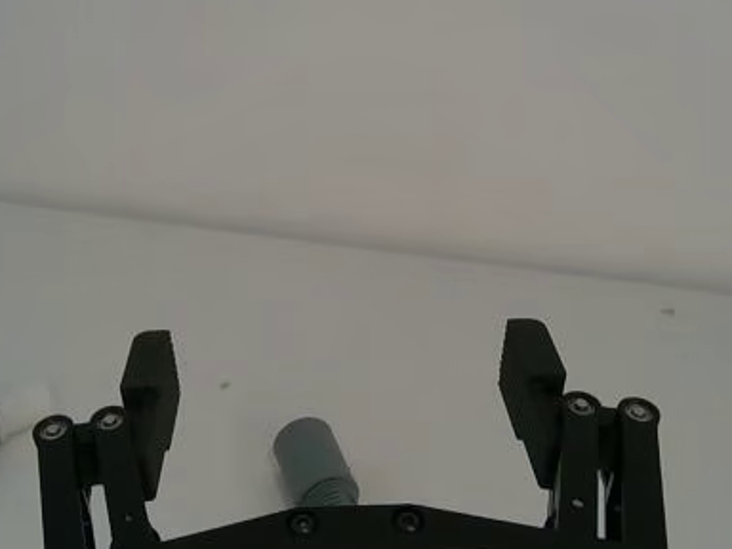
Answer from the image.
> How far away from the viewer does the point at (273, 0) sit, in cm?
41.4 cm
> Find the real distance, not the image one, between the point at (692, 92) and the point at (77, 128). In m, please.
0.370 m
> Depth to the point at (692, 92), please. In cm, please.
42.1 cm
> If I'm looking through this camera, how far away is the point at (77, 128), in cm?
47.4 cm
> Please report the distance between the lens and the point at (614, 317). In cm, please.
44.9 cm
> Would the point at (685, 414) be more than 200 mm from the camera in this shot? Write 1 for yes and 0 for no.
1
